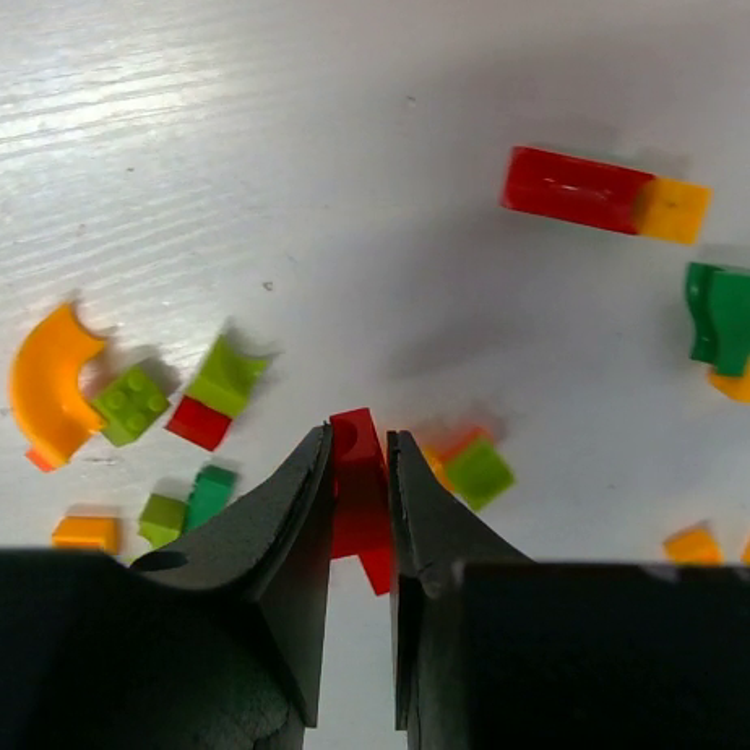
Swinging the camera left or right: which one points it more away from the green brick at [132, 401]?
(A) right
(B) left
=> (A) right
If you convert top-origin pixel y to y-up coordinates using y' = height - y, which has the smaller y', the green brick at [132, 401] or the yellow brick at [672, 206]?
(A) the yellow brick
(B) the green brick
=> (B) the green brick
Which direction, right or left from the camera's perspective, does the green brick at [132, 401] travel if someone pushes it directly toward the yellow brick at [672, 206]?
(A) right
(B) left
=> (A) right
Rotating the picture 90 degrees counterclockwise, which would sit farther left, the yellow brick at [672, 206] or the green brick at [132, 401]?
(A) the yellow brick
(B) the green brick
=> (A) the yellow brick
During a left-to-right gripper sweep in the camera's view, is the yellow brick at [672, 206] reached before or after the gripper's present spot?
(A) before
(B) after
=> (B) after
